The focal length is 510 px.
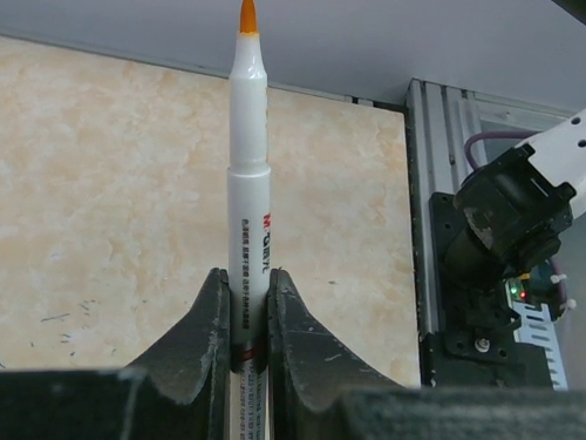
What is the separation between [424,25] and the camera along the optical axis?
0.668m

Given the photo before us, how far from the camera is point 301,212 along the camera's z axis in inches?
21.85

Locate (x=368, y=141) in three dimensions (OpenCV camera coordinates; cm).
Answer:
(9.3, -9.9, 64.6)

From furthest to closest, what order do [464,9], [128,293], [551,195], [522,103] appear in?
[522,103] → [464,9] → [128,293] → [551,195]

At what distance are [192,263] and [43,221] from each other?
0.512 ft

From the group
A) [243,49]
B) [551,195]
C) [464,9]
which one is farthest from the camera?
[464,9]

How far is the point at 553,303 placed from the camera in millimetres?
539

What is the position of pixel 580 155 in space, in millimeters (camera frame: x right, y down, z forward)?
(223, -50, 410)

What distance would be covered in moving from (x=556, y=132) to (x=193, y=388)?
1.409 ft

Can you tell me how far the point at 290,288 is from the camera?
0.127 meters

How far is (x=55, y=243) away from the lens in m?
0.475

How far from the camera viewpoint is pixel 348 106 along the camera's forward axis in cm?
68.0

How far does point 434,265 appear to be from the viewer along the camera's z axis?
53.8 centimetres

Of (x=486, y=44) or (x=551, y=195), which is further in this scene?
(x=486, y=44)

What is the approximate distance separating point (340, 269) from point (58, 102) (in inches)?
15.27

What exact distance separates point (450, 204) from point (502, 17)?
0.847 ft

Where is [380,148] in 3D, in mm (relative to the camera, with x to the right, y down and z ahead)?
(107, -89, 641)

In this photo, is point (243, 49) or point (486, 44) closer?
point (243, 49)

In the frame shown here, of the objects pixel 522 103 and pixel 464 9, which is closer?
pixel 464 9

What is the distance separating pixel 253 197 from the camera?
11.2 centimetres

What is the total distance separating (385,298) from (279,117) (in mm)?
267

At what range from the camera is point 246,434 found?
5.24 inches

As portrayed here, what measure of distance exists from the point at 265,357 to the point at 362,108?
0.592 meters
